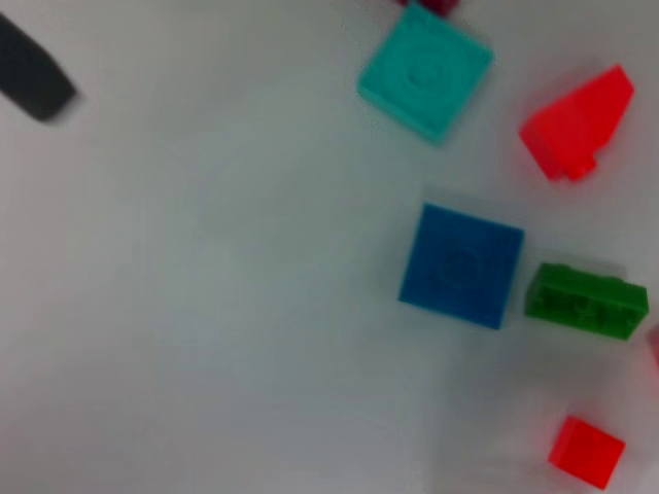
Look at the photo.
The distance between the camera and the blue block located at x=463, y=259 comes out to 19.2 centimeters.
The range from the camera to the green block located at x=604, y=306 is 18.8 centimeters.
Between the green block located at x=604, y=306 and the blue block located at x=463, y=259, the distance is 4.4 centimeters.
